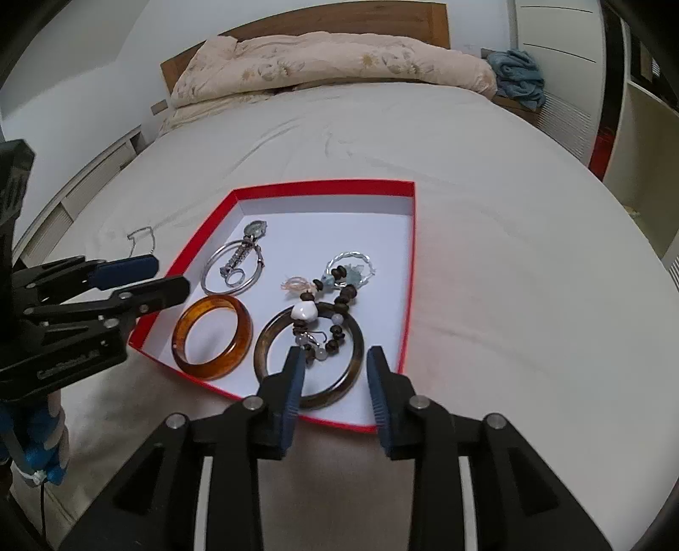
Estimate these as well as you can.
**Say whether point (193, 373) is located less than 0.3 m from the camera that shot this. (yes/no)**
Yes.

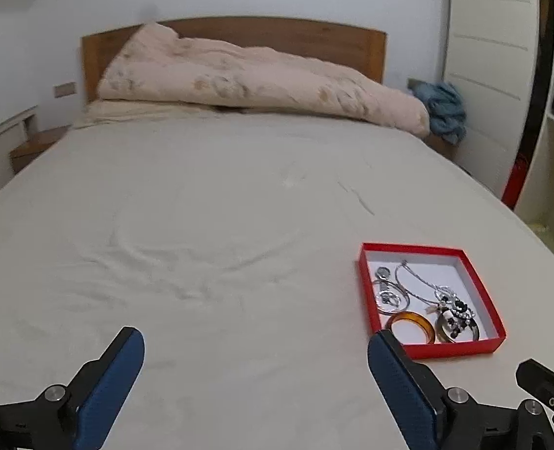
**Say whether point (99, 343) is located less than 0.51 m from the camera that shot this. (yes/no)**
Yes.

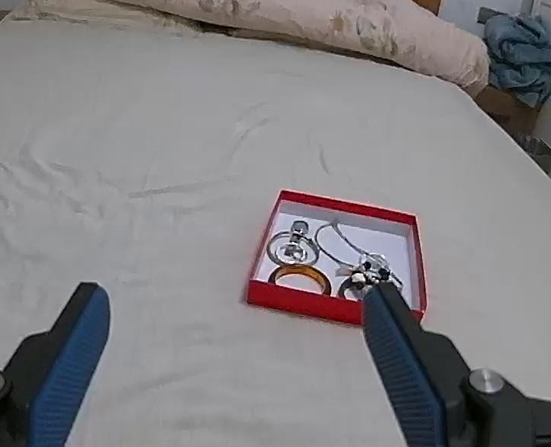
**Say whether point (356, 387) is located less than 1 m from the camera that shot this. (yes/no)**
Yes.

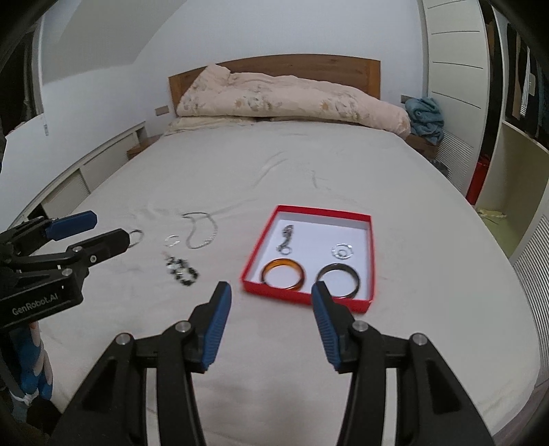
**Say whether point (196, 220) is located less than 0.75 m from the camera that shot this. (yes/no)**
Yes.

